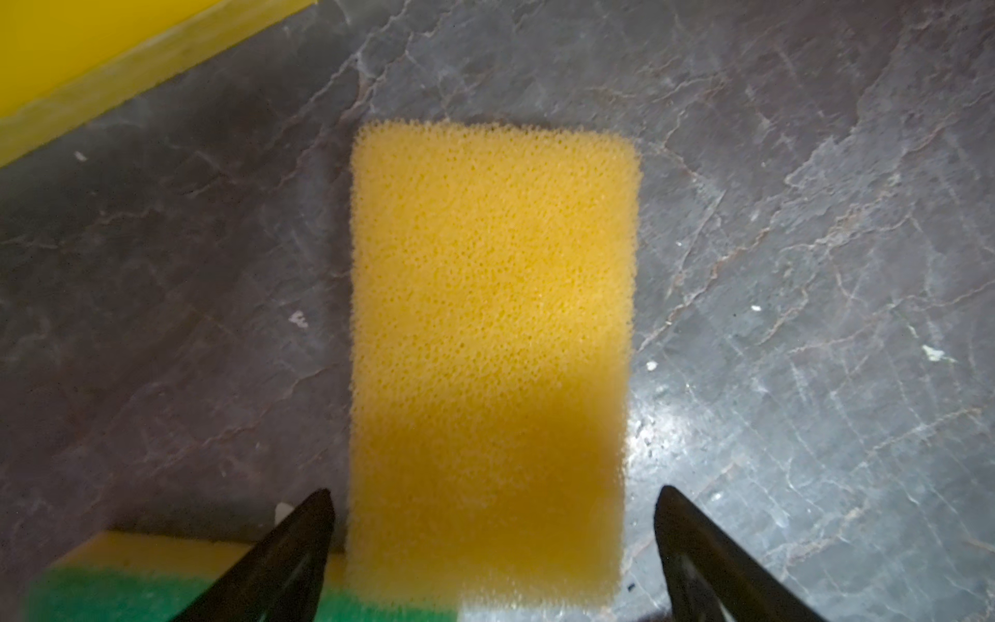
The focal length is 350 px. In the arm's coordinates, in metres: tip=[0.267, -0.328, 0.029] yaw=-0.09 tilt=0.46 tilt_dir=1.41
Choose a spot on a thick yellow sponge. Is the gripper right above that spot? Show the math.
Thick yellow sponge: at (530, 538)
Spot straight below the gripper: (494, 506)
Gap right in the picture: about 0.009 m
Gap up in the picture: about -0.004 m
Picture right, in the arm's axes = (cos(yaw), sin(yaw)) = (cos(-0.09), sin(-0.09)) = (0.996, -0.090)
Picture up, in the arm's axes = (-sin(yaw), cos(yaw)) = (0.090, 0.996)
Move = gap right * picture right + gap up * picture up = 0.009 * (0.996, -0.090) + (-0.004) * (0.090, 0.996) = (0.009, -0.005) m
Target = tip + move = (0.267, -0.328) + (0.009, -0.005) = (0.276, -0.333) m
Length of the move = sqrt(0.009^2 + (-0.005)^2) = 0.010 m
Lined up (within 0.02 m)? 0.010 < 0.02, so yes
